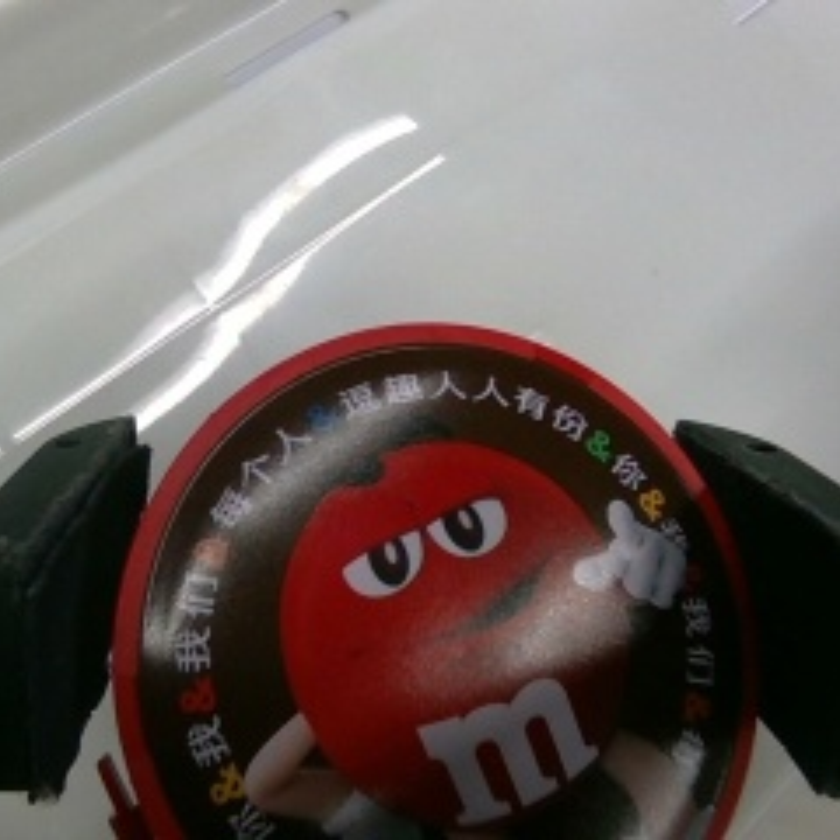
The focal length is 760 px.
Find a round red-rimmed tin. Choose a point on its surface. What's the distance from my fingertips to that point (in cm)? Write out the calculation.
Where the fingertips would meet: at (400, 470), depth ≈ 11.4 cm
Round red-rimmed tin: at (435, 635), depth ≈ 6.8 cm
Forward = object depth - fingertip depth = 6.8 - 11.4 = -4.6 cm
Right of the fingertips ≈ -0.1 cm
Down from the fingertips ≈ 1.2 cm
Distance = sqrt(forward^2 + right^2 + down^2) = sqrt((-4.6)^2 + (-0.1)^2 + 1.2^2) = 4.8 cm
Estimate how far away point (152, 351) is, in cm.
15.3
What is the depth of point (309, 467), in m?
0.070
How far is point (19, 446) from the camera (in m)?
0.146
